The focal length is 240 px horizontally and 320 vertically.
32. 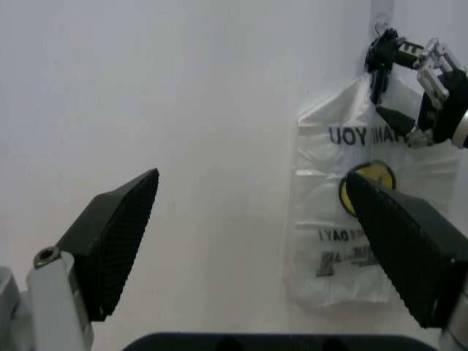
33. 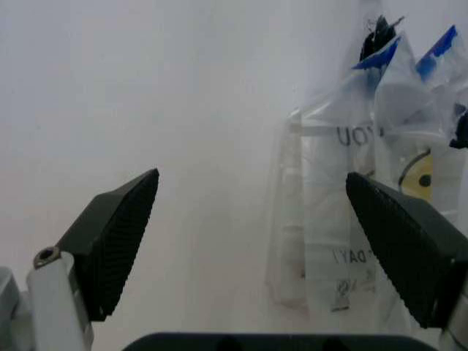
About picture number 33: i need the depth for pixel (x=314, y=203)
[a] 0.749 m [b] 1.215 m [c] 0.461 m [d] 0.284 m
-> [c]
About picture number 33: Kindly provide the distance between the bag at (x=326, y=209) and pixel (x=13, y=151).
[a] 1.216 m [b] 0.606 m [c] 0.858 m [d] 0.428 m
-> [b]
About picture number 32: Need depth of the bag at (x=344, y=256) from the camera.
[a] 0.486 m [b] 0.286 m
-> [a]
